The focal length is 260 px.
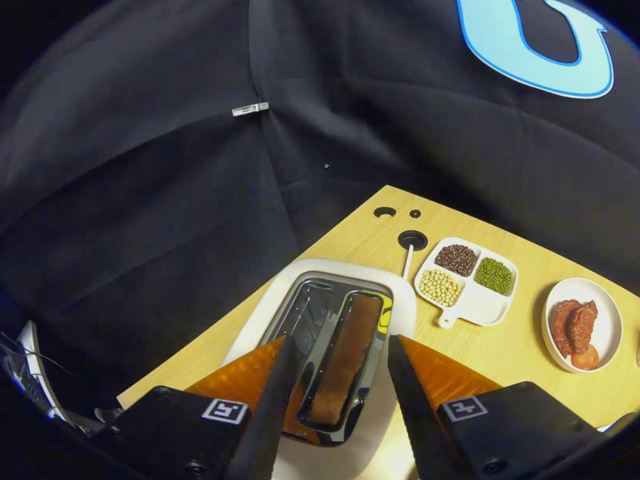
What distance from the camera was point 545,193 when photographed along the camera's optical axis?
35.5 centimetres

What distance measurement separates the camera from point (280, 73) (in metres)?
0.532

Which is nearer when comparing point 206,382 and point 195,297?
point 206,382

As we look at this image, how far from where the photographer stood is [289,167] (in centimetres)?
74.1

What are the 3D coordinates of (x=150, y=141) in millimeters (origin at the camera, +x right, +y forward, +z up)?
(-373, 435, 239)

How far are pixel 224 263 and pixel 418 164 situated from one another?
0.604 m

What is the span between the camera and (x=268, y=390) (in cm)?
8.8

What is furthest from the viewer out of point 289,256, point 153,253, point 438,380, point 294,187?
point 289,256

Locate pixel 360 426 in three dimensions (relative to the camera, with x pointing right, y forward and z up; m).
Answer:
(0.020, 0.114, -0.128)

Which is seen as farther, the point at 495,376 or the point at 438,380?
the point at 495,376

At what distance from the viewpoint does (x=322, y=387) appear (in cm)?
13.7

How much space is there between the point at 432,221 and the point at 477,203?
12.8 cm

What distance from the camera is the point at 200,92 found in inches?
18.08

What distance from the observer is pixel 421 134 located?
1.576 feet

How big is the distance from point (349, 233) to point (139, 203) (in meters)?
0.477

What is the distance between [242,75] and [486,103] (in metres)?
0.565

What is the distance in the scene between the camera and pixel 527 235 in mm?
434

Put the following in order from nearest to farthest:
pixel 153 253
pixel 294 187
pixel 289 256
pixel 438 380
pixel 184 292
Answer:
1. pixel 438 380
2. pixel 153 253
3. pixel 184 292
4. pixel 294 187
5. pixel 289 256

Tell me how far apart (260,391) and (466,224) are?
51.1 cm

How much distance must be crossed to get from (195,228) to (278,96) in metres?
0.453

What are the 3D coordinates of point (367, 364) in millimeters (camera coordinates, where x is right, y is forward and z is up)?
(29, 147, -93)

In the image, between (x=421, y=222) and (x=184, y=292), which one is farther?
(x=184, y=292)

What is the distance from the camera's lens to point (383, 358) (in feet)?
0.491
